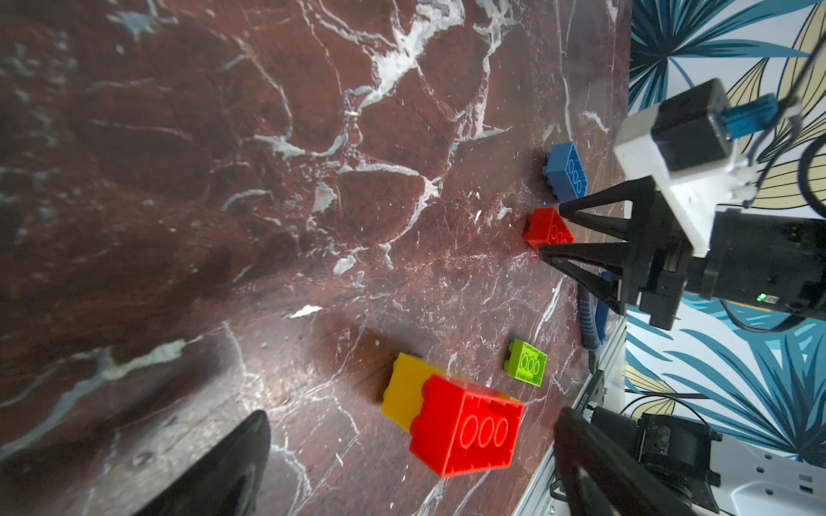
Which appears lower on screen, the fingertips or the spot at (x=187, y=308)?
In the image, the fingertips appear lower than the spot at (x=187, y=308).
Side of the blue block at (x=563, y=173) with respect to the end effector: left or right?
Confirmed: right.
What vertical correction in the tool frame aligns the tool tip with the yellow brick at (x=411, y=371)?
The up/down move of the end effector in its own frame that lines it up with the yellow brick at (x=411, y=371) is 1.4 in down.
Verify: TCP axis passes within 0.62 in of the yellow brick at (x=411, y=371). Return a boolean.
False
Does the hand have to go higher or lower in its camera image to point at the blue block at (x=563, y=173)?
In the picture, up.
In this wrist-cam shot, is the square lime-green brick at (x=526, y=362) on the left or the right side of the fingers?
Right, as far as I can tell.
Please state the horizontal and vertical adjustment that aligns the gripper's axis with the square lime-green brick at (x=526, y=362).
The gripper should go 4.2 in right and 4.7 in down.
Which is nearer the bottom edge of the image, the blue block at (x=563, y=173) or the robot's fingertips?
The robot's fingertips are closer to the bottom edge than the blue block at (x=563, y=173).
